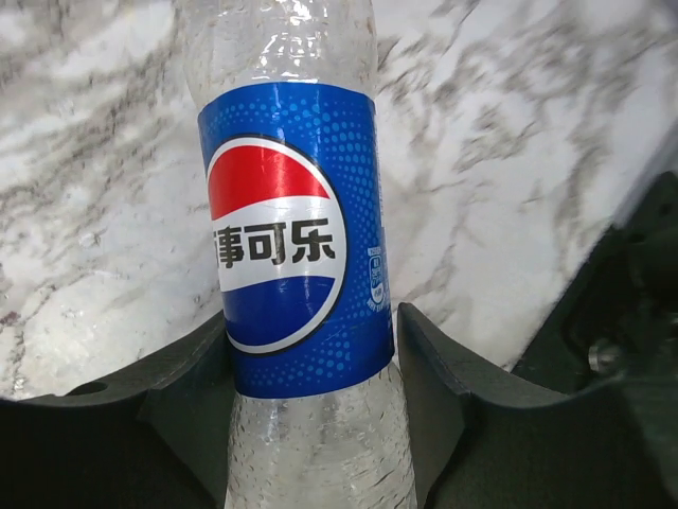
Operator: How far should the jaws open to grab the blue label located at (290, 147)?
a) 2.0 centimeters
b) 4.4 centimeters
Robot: b)
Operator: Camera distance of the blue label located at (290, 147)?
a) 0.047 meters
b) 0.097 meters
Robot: b)
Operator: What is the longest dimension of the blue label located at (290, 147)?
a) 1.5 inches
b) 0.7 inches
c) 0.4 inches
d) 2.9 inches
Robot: d)
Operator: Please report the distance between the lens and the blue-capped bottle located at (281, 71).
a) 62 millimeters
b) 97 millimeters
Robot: b)
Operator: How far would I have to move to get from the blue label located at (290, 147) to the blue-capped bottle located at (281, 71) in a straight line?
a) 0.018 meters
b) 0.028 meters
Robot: a)
